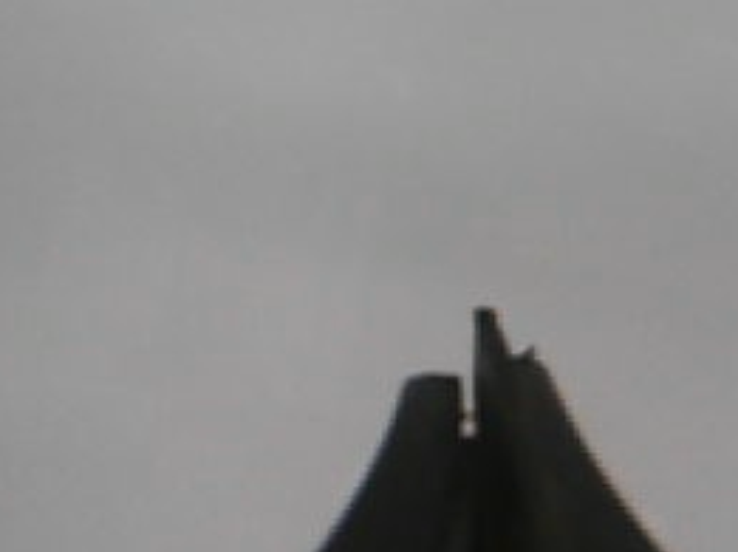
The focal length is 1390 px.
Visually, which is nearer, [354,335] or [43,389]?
[354,335]

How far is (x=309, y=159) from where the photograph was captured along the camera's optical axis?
1.202 ft

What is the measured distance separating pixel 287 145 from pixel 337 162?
0.015m

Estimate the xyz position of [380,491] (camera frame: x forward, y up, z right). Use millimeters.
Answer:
(95, -14, 1)

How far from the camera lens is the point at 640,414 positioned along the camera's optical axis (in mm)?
347

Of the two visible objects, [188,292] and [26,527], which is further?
[26,527]

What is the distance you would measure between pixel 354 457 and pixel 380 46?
4.30 inches

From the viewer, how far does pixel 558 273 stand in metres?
0.347

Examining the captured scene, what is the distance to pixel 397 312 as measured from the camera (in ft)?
1.197

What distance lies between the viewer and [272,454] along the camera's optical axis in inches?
15.34

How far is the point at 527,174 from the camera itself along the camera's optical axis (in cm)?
34.5

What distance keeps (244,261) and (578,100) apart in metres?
0.102

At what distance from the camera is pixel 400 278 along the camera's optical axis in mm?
363

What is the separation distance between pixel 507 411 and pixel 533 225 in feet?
0.805

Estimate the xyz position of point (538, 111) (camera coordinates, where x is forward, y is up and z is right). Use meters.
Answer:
(0.341, 0.040, 0.042)

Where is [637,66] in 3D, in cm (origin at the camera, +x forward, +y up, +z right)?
(33.0, 5.0, 6.5)

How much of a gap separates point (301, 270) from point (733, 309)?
0.113 m

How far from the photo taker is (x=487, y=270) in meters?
0.353

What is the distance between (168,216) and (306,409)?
0.211 ft

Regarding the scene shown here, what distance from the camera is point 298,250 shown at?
0.372 metres
